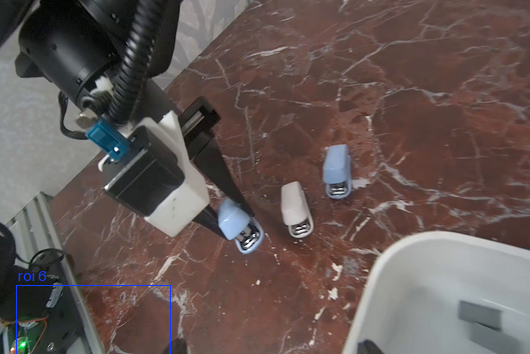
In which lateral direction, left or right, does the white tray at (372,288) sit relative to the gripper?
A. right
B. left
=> A
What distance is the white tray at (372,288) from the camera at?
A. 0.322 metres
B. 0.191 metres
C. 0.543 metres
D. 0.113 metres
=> B
